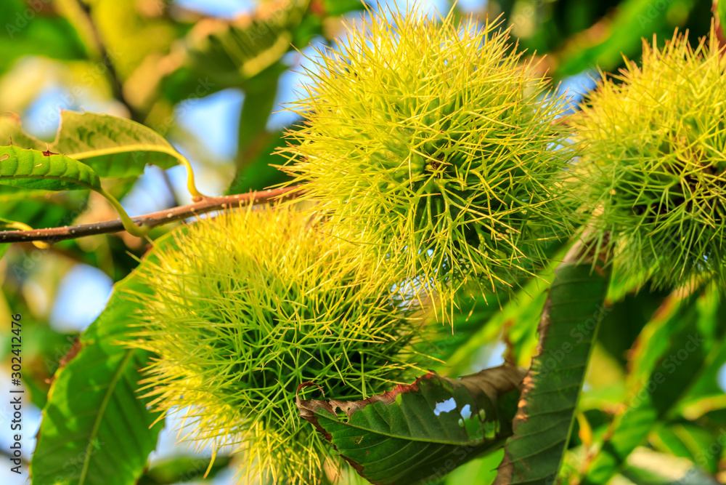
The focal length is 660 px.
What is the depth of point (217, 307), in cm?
17.6
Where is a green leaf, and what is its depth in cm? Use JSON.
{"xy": [112, 145], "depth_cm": 20.8}
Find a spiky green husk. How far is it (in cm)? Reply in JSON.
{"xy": [435, 150], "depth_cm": 15.8}
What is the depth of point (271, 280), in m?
0.174
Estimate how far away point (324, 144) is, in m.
0.161
